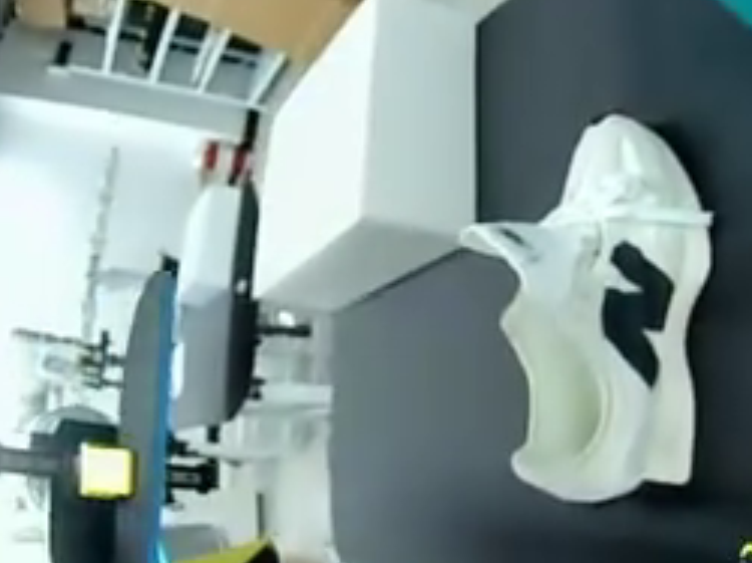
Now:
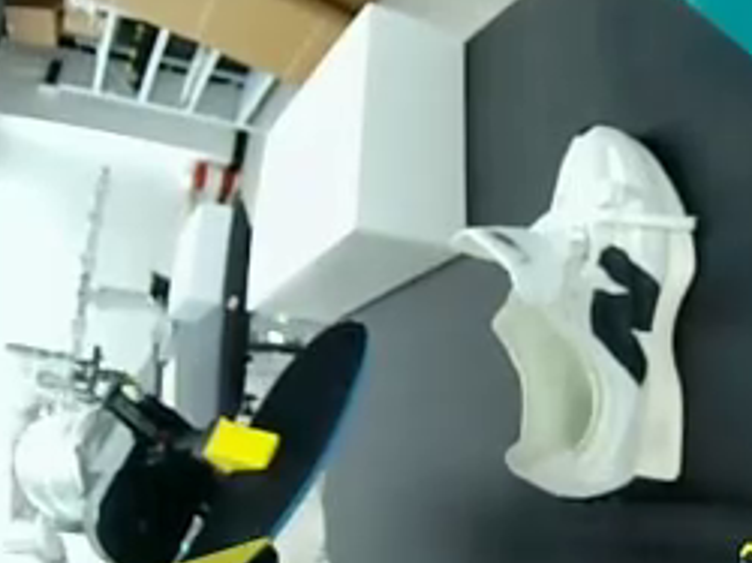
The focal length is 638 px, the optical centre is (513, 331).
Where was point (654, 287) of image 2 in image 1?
[667, 285]
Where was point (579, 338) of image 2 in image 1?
[588, 339]
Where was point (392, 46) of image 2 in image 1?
[402, 29]
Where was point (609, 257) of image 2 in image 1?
[621, 254]
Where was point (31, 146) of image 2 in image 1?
[40, 127]
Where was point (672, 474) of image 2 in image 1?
[682, 477]
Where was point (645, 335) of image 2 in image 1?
[657, 335]
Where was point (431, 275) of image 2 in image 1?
[441, 264]
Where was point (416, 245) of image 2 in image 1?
[425, 234]
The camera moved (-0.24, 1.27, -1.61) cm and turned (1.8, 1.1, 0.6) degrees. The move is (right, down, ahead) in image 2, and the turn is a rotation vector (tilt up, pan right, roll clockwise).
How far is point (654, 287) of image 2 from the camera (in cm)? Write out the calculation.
In image 1: (667, 285)
Lens distortion: small
Without the rotation = (667, 285) rotated by (-1.8, -1.1, -0.6) degrees = (653, 304)
Disparity in y = 304 − 287 = 17 px
Pixels from centre = 304 − 331 = -27 px
Depth = (focal length × move down − pixels from centre × move ahead) / disparity = (638 × 1.27 − (-27) × (-1.61)) / 17 = (810.26 − 43.47) / 17 = 766.79 / 17 = 45.1 cm
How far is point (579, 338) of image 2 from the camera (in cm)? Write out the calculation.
In image 1: (588, 339)
Lens distortion: small
Without the rotation = (588, 339) rotated by (-1.8, -1.1, -0.6) degrees = (576, 358)
Disparity in y = 358 − 338 = 20 px
Pixels from centre = 358 − 331 = 27 px
Depth = (focal length × move down − pixels from centre × move ahead) / disparity = (638 × 1.27 − 27 × (-1.61)) / 20 = (810.26 − (-43.47)) / 20 = 853.73 / 20 = 42.7 cm
